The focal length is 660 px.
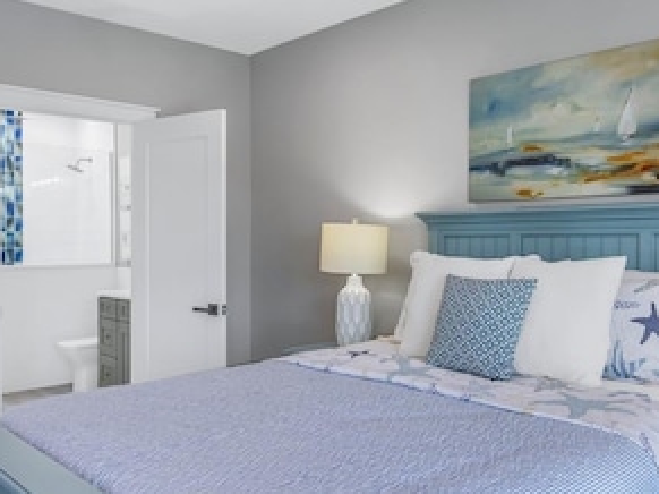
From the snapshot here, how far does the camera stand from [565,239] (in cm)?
279

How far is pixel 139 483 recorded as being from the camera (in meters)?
1.39

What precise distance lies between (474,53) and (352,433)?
7.40 ft

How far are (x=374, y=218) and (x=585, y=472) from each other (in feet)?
8.39

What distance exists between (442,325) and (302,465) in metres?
1.08

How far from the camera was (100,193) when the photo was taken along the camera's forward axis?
631 centimetres

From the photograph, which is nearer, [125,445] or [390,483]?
[390,483]

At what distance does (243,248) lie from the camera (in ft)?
15.3

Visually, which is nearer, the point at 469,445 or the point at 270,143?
the point at 469,445

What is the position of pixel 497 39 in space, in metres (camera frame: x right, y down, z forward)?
(0.81, -0.98, 3.16)

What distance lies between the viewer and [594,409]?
5.65 feet

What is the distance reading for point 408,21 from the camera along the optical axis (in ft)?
11.8

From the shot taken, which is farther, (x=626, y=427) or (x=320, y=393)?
(x=320, y=393)

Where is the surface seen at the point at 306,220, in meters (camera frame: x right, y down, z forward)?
(-0.13, -0.16, 4.24)

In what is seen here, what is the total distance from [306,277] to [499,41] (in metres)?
1.84

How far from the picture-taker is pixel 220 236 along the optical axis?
12.5 ft

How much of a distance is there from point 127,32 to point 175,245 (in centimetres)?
130

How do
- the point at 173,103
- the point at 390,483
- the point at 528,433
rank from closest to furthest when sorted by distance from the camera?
the point at 390,483, the point at 528,433, the point at 173,103

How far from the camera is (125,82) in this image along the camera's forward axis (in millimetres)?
4142

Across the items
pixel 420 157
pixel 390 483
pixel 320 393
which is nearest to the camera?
pixel 390 483

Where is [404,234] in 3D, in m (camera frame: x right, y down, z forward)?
(0.42, -0.06, 3.61)

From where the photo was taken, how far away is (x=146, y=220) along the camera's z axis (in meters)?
4.19

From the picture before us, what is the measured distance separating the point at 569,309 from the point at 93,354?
417cm
